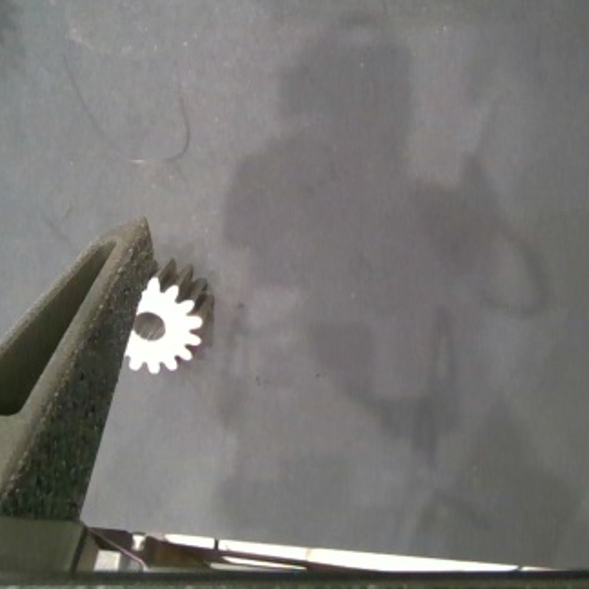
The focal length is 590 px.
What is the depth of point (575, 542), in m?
0.354
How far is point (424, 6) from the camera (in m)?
0.260
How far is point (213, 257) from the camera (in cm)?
30.0
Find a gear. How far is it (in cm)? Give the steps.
Position in the image: (175, 309)
Edges: (157, 371), (188, 267)
Apparent size = √((188 − 157)² + (371 − 267)²) = 109 px
True size ≈ 5.4 cm
Depth = focal length × true size ÷ apparent size = 590 × 5.4 ÷ 109 = 29.2 cm
